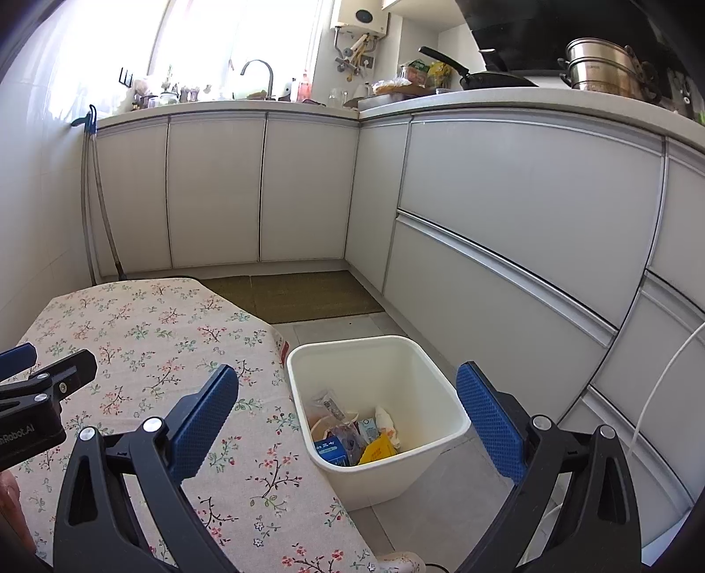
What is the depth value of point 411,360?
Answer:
~45.4 cm
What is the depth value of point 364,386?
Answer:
~48.8 cm
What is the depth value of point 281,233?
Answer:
~113.5 cm
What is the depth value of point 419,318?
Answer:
~79.4 cm
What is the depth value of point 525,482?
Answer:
~4.1 cm
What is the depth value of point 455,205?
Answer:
~61.3 cm
